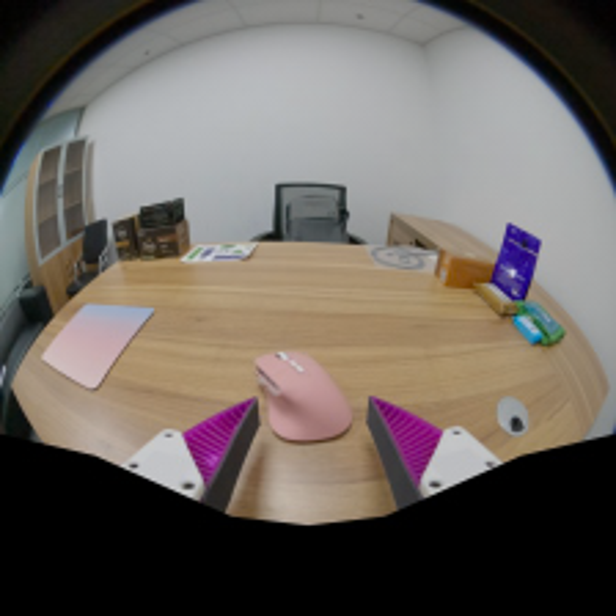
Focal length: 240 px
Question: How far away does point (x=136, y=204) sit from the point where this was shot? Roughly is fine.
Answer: 163 centimeters or so.

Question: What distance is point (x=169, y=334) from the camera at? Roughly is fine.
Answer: Point (x=169, y=334) sits about 33 centimeters away.

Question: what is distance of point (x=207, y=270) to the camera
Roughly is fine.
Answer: It's about 54 centimeters away.

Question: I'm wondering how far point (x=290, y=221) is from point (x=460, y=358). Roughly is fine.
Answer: ~112 centimeters

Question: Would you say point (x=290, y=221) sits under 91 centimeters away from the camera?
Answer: No.

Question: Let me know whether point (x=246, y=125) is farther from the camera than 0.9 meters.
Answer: Yes.

